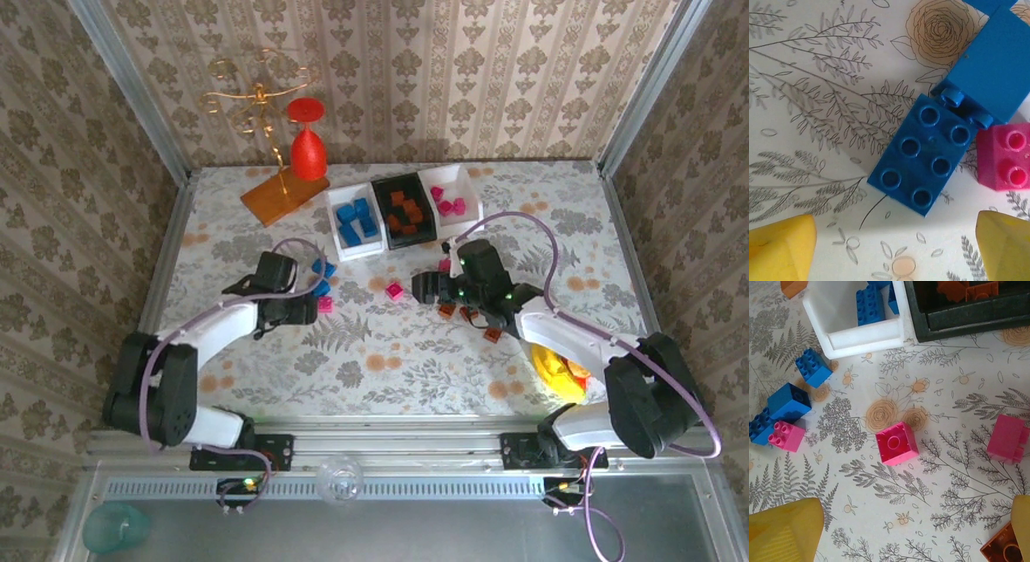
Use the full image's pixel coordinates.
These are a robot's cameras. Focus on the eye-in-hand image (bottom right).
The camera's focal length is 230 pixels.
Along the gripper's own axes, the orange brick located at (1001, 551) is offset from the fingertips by 5.9 cm to the right, 7.6 cm down and 3.4 cm forward.
